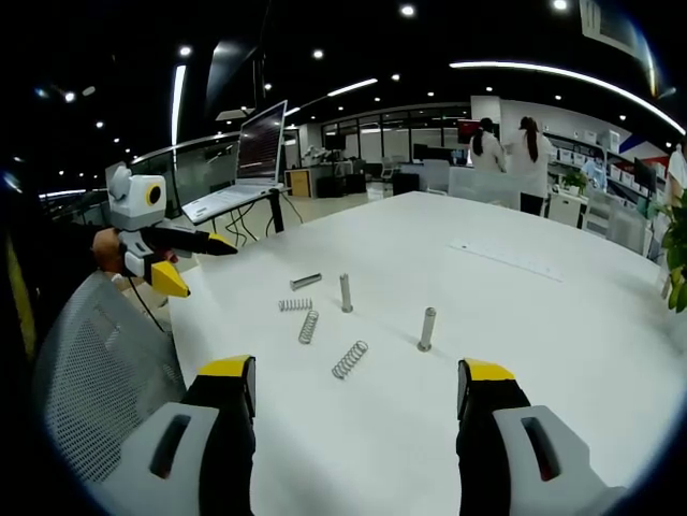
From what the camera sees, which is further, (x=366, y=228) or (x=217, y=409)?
(x=366, y=228)

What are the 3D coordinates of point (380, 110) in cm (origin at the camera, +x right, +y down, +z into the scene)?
(77.0, -423.3, 524.7)

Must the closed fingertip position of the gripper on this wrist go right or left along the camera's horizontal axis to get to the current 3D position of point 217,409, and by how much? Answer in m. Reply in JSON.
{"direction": "left", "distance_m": 0.071}

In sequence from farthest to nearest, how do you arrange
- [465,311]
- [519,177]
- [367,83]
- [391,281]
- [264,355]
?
[367,83], [519,177], [391,281], [465,311], [264,355]

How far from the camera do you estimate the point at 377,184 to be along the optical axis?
226.81 inches

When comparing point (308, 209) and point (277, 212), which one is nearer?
point (277, 212)

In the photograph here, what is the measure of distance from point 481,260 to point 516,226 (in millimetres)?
372

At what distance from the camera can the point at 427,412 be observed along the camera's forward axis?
0.17 metres

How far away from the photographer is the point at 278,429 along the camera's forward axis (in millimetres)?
165

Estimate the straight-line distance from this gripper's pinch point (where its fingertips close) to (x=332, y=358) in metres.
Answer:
0.14

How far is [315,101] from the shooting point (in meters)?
4.69

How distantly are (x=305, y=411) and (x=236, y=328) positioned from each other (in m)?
0.18

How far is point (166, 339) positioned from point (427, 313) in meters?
0.39

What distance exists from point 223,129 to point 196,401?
6.66 metres

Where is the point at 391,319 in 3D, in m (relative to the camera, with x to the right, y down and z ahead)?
(0.053, 0.078, 0.303)

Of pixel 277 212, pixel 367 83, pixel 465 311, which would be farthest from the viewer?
pixel 367 83

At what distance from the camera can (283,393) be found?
0.669 feet

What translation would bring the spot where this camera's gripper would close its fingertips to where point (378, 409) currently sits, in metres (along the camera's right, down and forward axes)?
(0.021, 0.078, 0.060)

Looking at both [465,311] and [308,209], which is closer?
[465,311]

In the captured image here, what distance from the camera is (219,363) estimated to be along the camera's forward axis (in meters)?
0.12

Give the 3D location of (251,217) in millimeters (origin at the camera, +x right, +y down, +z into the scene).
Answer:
(-1954, -881, 4041)

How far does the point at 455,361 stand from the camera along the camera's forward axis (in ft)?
0.74

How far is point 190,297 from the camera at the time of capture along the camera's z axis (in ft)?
1.23

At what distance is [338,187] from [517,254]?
4.94 meters

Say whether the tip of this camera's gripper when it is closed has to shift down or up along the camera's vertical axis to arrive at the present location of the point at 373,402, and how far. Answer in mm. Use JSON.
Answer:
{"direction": "down", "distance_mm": 75}

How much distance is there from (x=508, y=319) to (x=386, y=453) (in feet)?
0.81

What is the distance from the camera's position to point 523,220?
686mm
